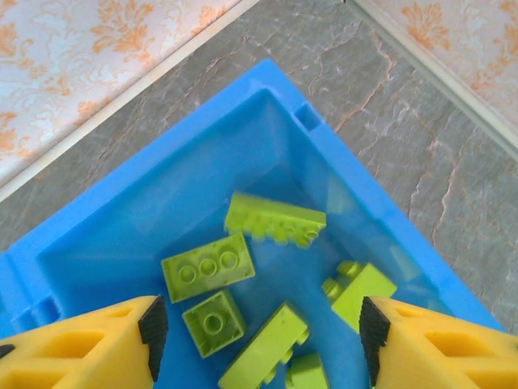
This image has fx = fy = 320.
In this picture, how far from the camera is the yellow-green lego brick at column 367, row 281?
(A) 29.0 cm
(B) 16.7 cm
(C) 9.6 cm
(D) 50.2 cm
(B)

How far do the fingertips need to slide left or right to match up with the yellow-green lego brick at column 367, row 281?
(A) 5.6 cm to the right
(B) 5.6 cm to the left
(A)

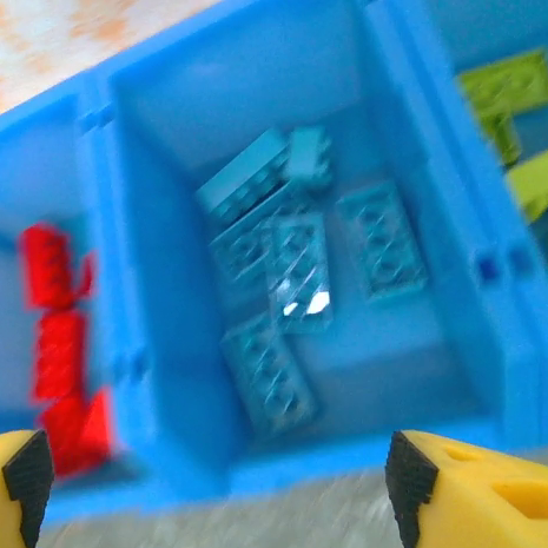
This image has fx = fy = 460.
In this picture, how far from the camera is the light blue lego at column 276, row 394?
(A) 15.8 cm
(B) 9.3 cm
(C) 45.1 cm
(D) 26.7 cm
(D)

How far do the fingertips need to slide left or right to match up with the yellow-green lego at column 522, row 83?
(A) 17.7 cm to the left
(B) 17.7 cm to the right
(B)

